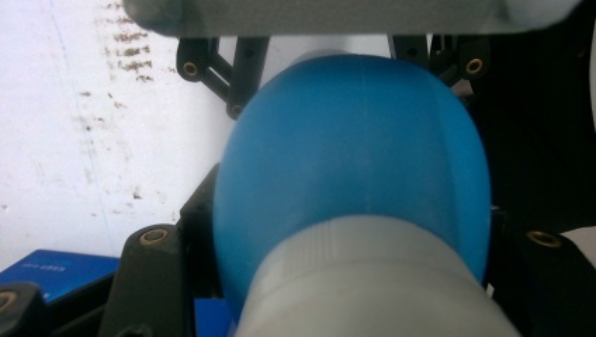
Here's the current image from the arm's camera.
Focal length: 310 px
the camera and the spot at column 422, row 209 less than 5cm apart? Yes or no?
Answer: no
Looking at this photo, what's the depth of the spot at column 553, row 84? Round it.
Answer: 30cm
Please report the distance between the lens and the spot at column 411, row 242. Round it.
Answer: 6cm
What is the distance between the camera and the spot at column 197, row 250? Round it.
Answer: 9cm
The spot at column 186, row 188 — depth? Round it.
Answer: 29cm
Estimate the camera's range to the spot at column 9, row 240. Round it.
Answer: 34cm
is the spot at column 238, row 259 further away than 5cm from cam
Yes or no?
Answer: yes
